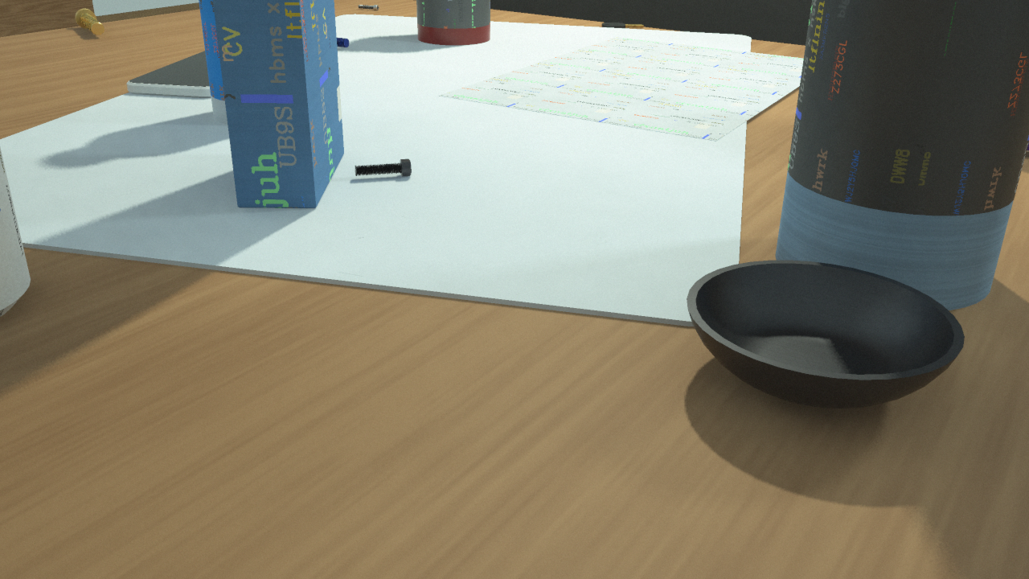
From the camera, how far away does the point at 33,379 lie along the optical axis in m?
0.305

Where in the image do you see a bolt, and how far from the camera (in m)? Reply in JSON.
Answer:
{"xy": [385, 169], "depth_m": 0.491}

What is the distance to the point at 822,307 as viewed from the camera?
0.338 meters

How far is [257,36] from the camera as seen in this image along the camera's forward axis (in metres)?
0.415

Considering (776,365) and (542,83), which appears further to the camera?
(542,83)

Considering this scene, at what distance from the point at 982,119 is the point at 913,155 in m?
0.026

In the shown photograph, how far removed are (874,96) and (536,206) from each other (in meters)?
0.174

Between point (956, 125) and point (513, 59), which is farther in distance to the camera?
point (513, 59)

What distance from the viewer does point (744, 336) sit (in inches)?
12.93

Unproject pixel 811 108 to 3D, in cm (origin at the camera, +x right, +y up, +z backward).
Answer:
(11.7, 7.1, -36.2)

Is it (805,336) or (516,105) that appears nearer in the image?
(805,336)

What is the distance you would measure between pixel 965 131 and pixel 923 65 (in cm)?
2.9

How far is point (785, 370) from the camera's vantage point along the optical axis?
0.888ft

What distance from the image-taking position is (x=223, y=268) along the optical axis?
0.386 m

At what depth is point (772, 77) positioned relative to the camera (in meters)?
0.738

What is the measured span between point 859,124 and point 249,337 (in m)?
0.238

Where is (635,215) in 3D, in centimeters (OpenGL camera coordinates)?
(5.9, 3.6, -44.8)

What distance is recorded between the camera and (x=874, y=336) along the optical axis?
32.5cm
